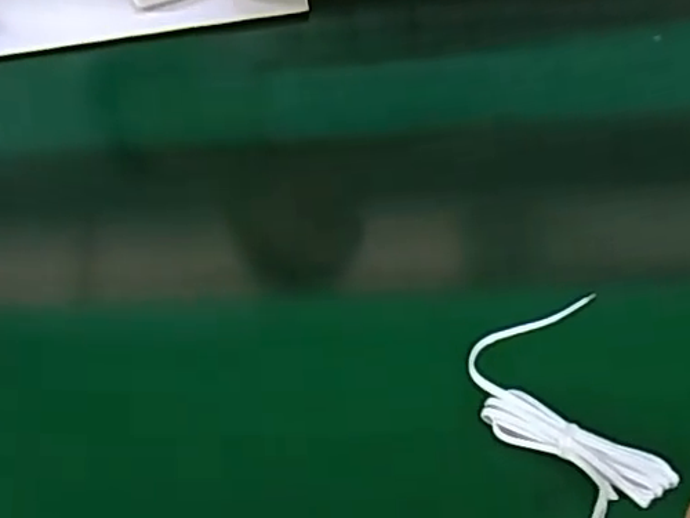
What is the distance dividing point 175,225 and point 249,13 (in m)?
0.496

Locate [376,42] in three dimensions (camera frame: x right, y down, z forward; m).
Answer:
(0.021, -0.150, 0.567)

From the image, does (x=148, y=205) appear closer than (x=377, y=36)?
No

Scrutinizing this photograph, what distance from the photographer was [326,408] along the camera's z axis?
101.2 cm

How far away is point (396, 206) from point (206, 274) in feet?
0.853

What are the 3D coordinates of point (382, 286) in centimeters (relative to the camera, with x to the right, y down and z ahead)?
(4.9, 3.7, 107.9)

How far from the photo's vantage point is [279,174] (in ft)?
3.365

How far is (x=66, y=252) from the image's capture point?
0.959 meters

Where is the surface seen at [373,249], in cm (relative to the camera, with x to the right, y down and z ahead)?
(3.6, -1.2, 107.2)

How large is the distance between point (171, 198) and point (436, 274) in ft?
1.170

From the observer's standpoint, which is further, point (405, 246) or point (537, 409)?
point (405, 246)

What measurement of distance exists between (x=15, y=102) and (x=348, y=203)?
1.368ft

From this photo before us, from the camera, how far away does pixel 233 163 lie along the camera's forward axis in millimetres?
1005

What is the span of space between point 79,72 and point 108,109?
0.052 metres

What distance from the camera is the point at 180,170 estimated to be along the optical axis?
0.982 m

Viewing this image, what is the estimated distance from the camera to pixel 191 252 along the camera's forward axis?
1015 millimetres

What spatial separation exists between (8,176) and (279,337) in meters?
0.372

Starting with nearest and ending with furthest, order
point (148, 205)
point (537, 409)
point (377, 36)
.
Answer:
1. point (537, 409)
2. point (377, 36)
3. point (148, 205)

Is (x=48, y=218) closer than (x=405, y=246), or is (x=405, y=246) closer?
(x=48, y=218)

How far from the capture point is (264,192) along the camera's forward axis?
3.369 feet

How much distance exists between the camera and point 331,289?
1.065 meters

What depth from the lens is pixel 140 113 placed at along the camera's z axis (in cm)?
93.6

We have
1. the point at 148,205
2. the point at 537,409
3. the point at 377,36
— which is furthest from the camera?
the point at 148,205
